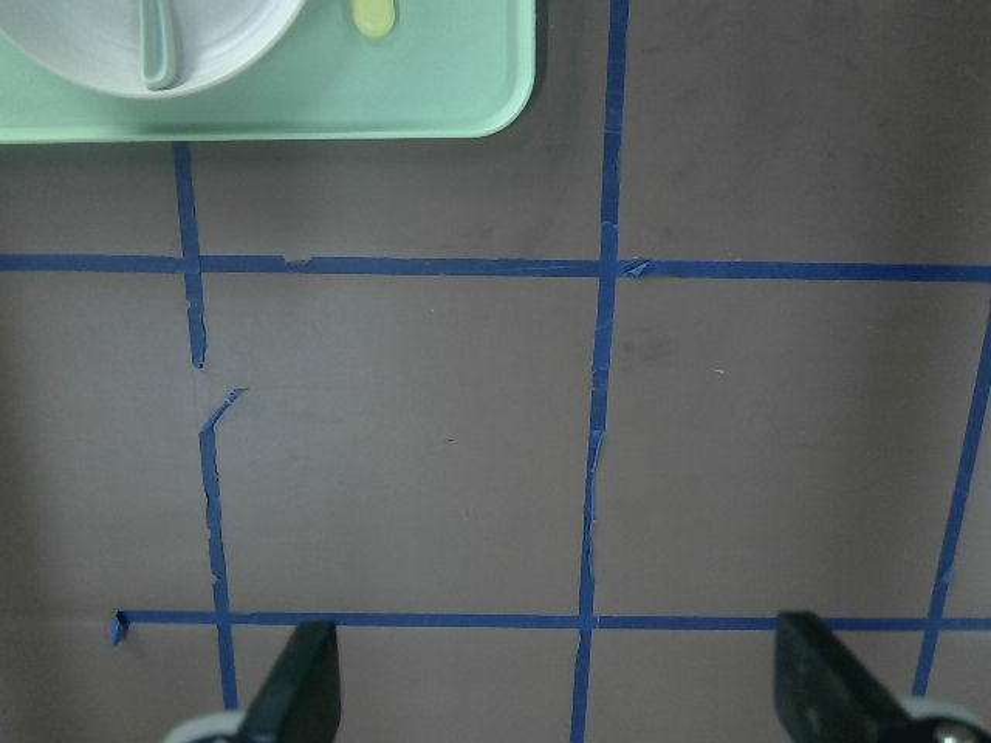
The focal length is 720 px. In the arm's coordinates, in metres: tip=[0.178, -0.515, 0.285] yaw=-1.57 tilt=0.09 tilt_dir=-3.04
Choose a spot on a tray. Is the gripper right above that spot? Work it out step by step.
Tray: pixel (452, 70)
Where the gripper would land: (517, 380)
Gap right in the picture ≈ -0.031 m
Gap up in the picture ≈ 0.175 m
Picture right, in the arm's axes = (cos(yaw), sin(yaw)) = (cos(-1.57), sin(-1.57)) = (0.001, -1.000)
Picture up, in the arm's axes = (-sin(yaw), cos(yaw)) = (1.000, 0.001)
Move = gap right · picture right + gap up · picture up = -0.031 · (0.001, -1.000) + 0.175 · (1.000, 0.001) = (0.175, 0.031) m
Target = tip + move = (0.178, -0.515) + (0.175, 0.031) = (0.353, -0.484) m
Length of the move = √(0.175² + 0.031²) = 0.178 m
Lined up (within 0.02 m)? 0.178 ≥ 0.02, so no
